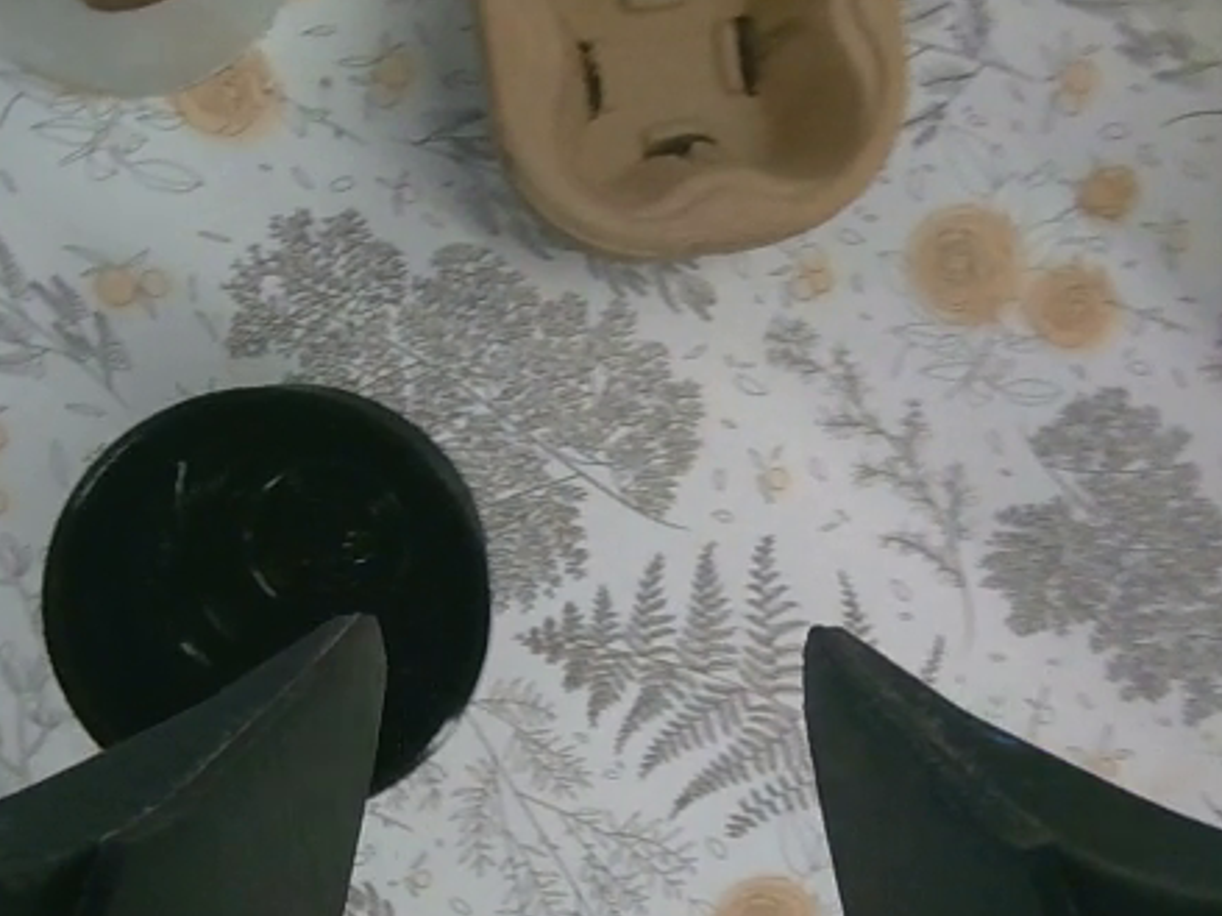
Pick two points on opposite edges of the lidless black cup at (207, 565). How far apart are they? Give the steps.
True size: about 8.6 cm
Opposite edges: (55, 540), (489, 611)
Apparent size = sqrt((489 - 55)^2 + (611 - 540)^2) = 440 px
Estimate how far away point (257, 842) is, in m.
0.102
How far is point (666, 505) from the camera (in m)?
0.359
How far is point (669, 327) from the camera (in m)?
0.351
